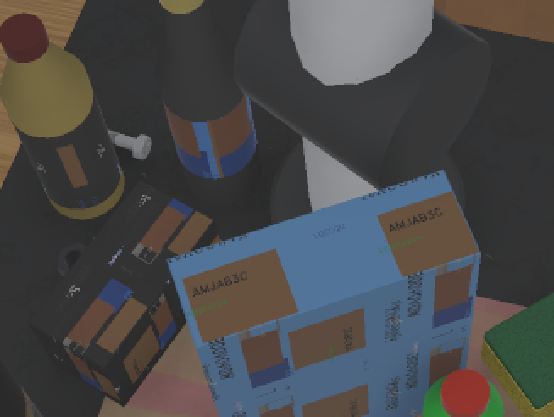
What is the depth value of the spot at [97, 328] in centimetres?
The camera is 87.5 cm from the spot at [97, 328].
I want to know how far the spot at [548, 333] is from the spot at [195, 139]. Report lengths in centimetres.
About 28.0 cm, straight-line.
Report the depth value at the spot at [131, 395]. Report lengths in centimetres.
The camera is 92.6 cm from the spot at [131, 395].
